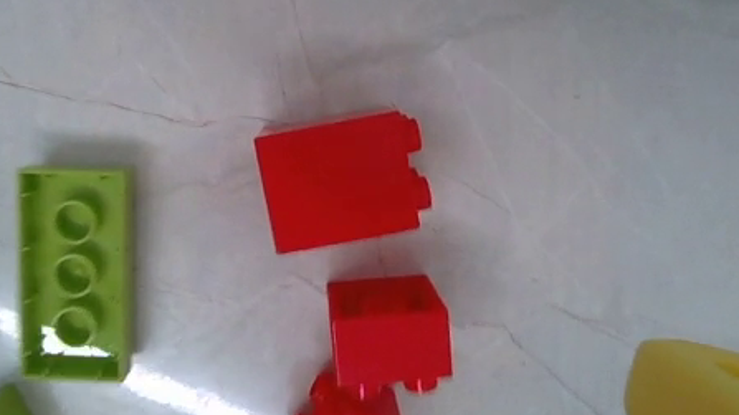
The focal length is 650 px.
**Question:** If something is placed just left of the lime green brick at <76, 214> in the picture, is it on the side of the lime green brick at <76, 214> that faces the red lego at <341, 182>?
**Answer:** No.

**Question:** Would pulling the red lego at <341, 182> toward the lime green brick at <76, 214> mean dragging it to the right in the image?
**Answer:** No.

